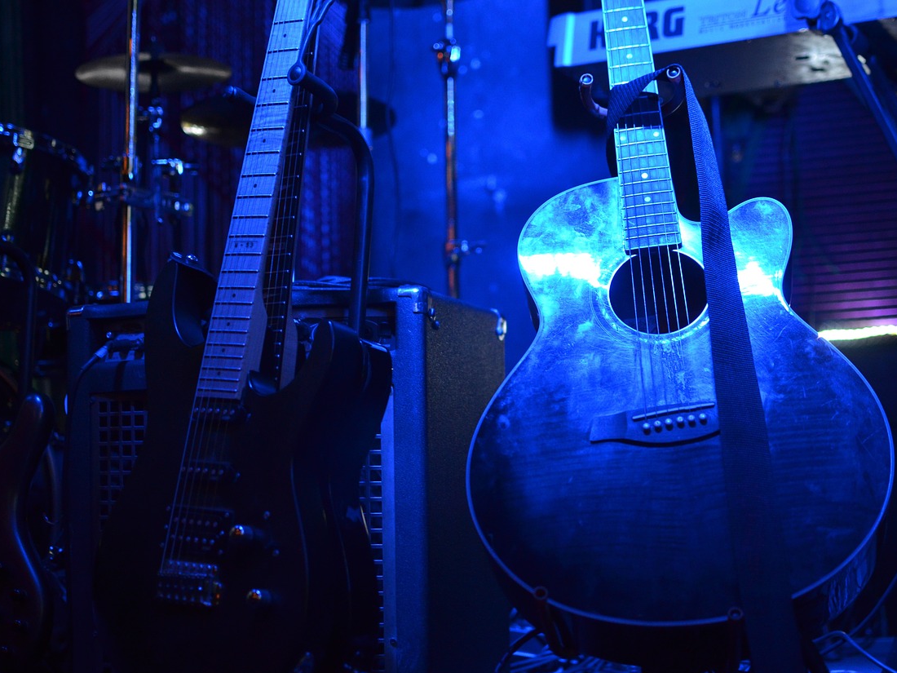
Could you estimate how far the acoustic guitar body near (655, 442) is from the camera?
=> The camera's distance to the acoustic guitar body near (655, 442) comes out to 1.29m.
Less than 2.6m from the camera: is that where the acoustic guitar sound hole near (658, 290) is? Reply YES or NO.
=> YES.
How far into the scene is the spot at pixel (590, 197), counting from the camera?
=> The range from the camera to the spot at pixel (590, 197) is 1.45m.
How far away does the acoustic guitar bridge near (657, 425) sit from the point where this was shot?
=> The acoustic guitar bridge near (657, 425) is at a depth of 1.29m.
what is distance between the cymbal near (239, 116) and the acoustic guitar body near (655, 442)
=> The vector from the cymbal near (239, 116) to the acoustic guitar body near (655, 442) has a length of 1.47m.
Distance of the acoustic guitar bridge near (657, 425) relative to the acoustic guitar sound hole near (658, 290)?
=> distance from the acoustic guitar sound hole near (658, 290) to the acoustic guitar bridge near (657, 425) is roughly 0.17m
Which sits further from the lens, the spot at pixel (409, 537) or the cymbal near (239, 116)?
=> Between the spot at pixel (409, 537) and the cymbal near (239, 116), the one that lies farther from the camera is the cymbal near (239, 116).
Find the distance between the spot at pixel (564, 223) and the camera.
=> The camera's distance to the spot at pixel (564, 223) comes out to 1.44m.
